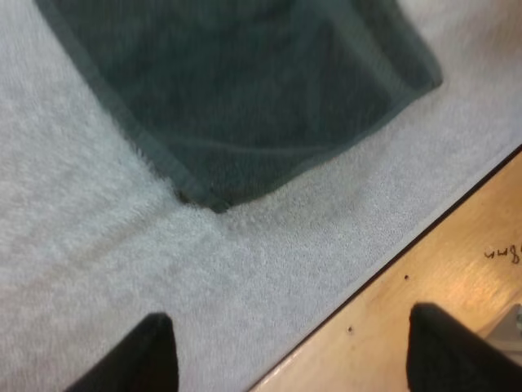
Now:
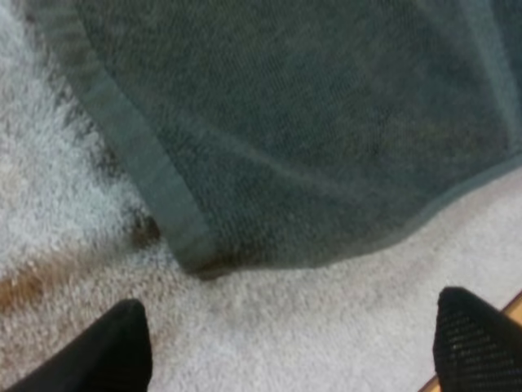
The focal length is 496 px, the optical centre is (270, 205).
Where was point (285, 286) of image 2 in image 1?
[269, 212]
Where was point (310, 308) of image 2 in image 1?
[287, 222]
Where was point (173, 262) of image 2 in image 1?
[204, 207]
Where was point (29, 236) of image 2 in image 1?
[137, 204]
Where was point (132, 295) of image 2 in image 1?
[187, 224]
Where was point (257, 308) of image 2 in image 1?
[255, 225]
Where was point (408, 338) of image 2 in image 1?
[364, 234]
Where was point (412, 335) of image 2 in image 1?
[366, 232]
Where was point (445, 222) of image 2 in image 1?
[375, 162]
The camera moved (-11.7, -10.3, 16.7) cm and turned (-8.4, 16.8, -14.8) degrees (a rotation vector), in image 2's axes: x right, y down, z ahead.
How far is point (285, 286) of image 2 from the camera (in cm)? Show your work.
Same point in image 1: (269, 212)
Lens distortion: small
Without the rotation = (269, 212) rotated by (8.4, -16.8, 14.8) degrees = (128, 118)
Shift in y = 118 - 286 = -168 px
Pixels from centre = 118 - 205 = -87 px
Depth = (focal length * move down - pixels from centre * move ahead) / shift = (496 * (-10.3) - (-87) * 16.7) / (-168) = (-5108.8 - (-1452.9)) / (-168) = -3655.9 / (-168) = 21.8 cm
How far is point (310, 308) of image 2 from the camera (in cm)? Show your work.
Same point in image 1: (287, 222)
Lens distortion: small
Without the rotation = (287, 222) rotated by (8.4, -16.8, 14.8) degrees = (144, 133)
Shift in y = 133 - 308 = -175 px
Pixels from centre = 133 - 205 = -72 px
Depth = (focal length * move down - pixels from centre * move ahead) / shift = (496 * (-10.3) - (-72) * 16.7) / (-175) = (-5108.8 - (-1202.4)) / (-175) = -3906.4 / (-175) = 22.3 cm
